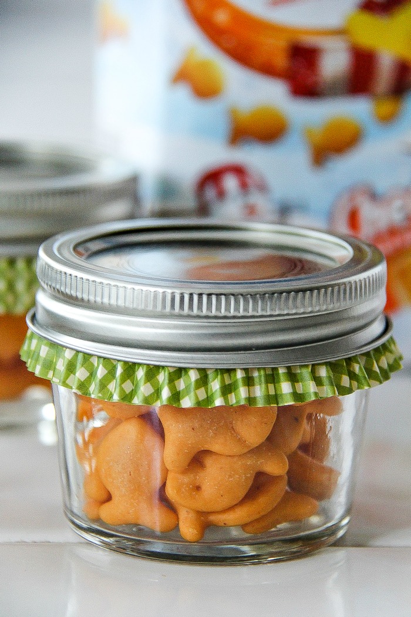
will need to grip the glass mason jar @ (209, 383), how wide is it
Tell me briefly.
Looks like 8.2 cm.
What's the overall length of the metal jar lid @ (211, 293)? Tell me briefly.
Roughly 7.1 cm.
depth of the glass mason jar @ (209, 383)
Tell me briefly.
25.3 cm or so.
Distance between the metal jar lid @ (211, 293) and the ridged metal lid rim @ (231, 357) please
Tell me briefly.
Just about 1.3 cm.
What does the goldfish cracker @ (222, 477) measure lengthwise? Tell me briefly.
Best guess, 2.5 cm.
how long is the green gingham cupcake liner @ (205, 380)
Tell me briefly.
Somewhere around 7.5 cm.
What would the ridged metal lid rim @ (231, 357) measure tip to tip? Tell me briefly.
It's 7.1 cm long.
